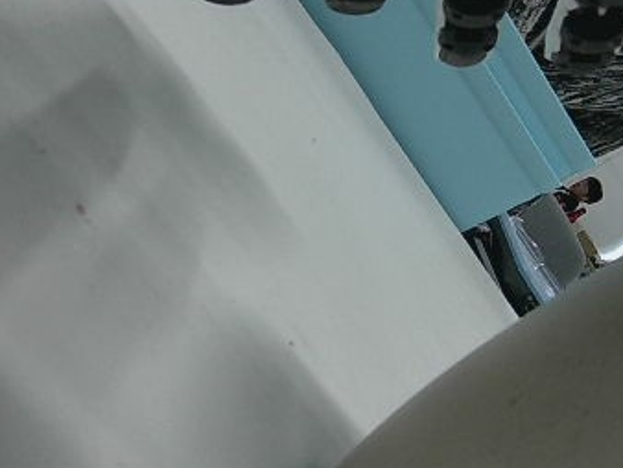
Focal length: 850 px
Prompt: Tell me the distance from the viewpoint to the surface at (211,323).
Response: 188 millimetres

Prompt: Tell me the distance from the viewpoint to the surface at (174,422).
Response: 156 millimetres

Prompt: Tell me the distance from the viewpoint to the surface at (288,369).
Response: 210 millimetres

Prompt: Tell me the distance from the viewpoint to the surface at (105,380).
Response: 145 millimetres

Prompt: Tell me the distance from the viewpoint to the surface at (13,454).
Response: 120 millimetres

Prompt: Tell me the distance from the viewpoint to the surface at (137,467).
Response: 141 millimetres

